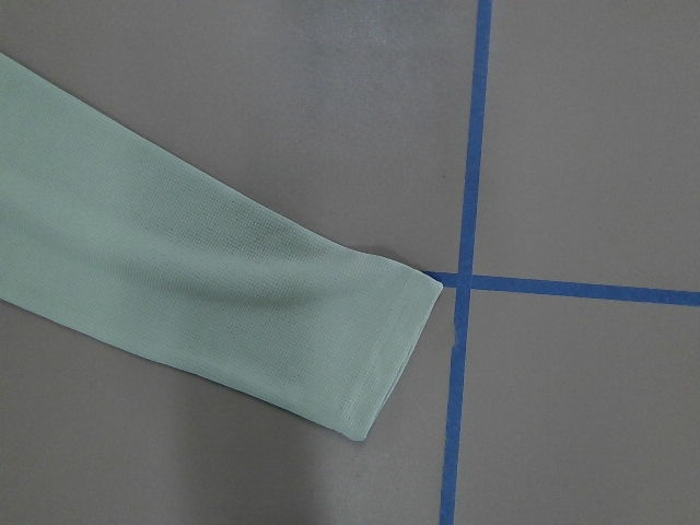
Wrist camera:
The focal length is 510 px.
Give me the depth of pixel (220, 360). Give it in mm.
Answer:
approx. 349 millimetres
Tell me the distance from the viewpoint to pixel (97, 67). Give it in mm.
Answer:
approx. 354 millimetres
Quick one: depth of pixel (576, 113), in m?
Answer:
approx. 0.359 metres
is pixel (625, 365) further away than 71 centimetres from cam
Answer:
nope
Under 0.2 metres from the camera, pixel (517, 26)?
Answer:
nope
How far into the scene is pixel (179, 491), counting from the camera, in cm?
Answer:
approx. 34.7 centimetres
